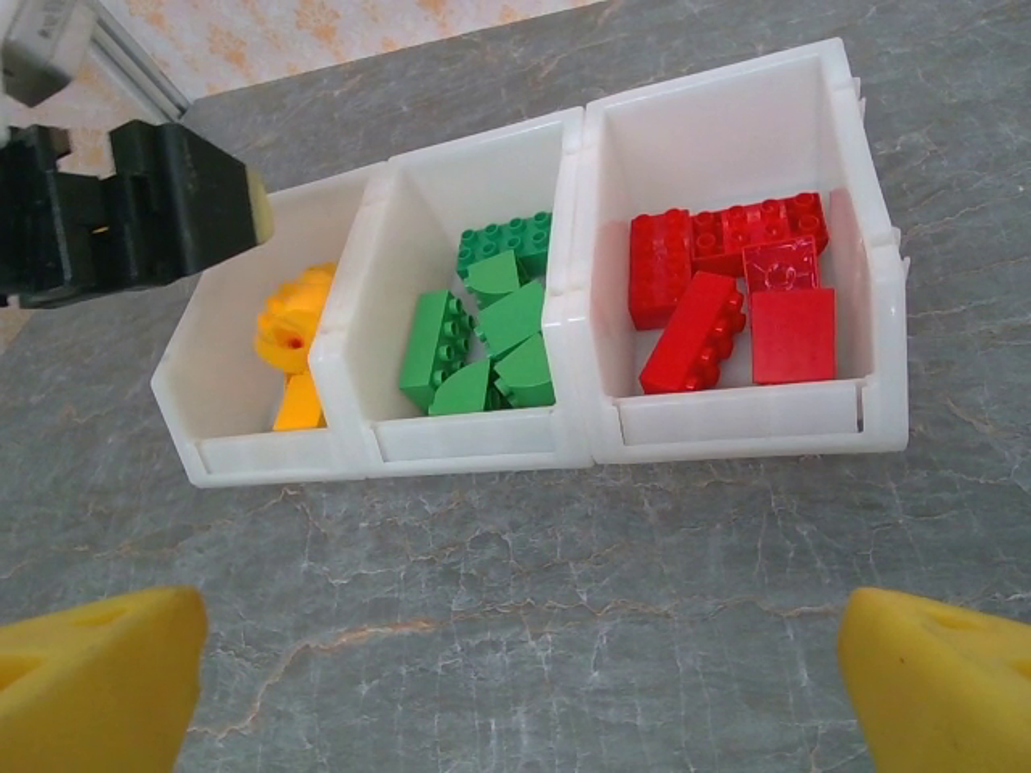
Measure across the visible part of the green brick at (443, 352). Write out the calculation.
True span ≈ 3.2 cm
Opposite edges: (408, 344), (465, 357)
Apparent span = √((465 − 408)² + (357 − 344)²) = 58 px
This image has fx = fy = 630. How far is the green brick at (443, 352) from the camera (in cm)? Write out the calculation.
Depth = focal length × true span / apparent span = 630 × 3.2 / 58 = 34.8 cm
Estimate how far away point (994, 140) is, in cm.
31.4
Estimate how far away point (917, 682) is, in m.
0.08
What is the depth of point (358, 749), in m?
0.28
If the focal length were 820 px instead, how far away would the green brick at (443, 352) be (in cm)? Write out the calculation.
Depth = focal length × true span / apparent span = 820 × 3.2 / 58 = 45.2 cm
